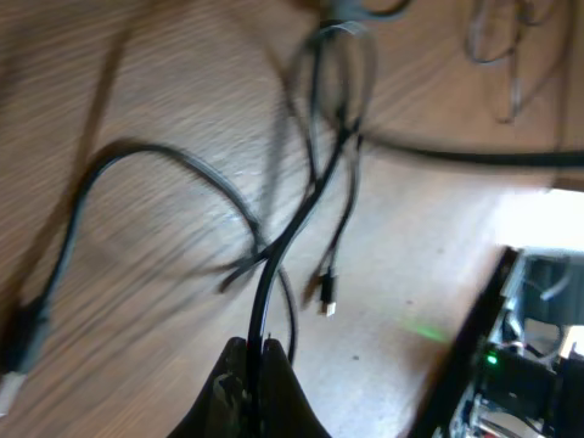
(1) So how far is the surface at (128, 287) from the surface at (470, 368)? Answer in centimetres.
Solution: 43.9
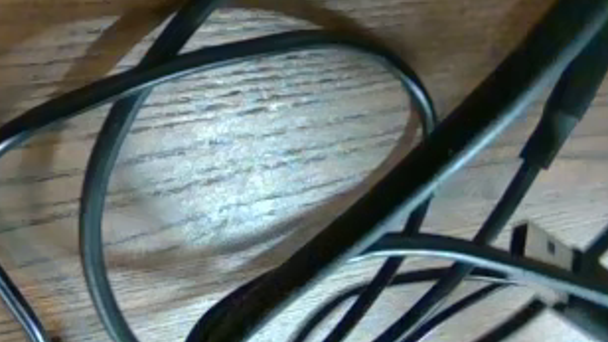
(2) So how far is the surface at (429, 291) from the surface at (259, 256)? Answer in centimetres.
Solution: 7.0
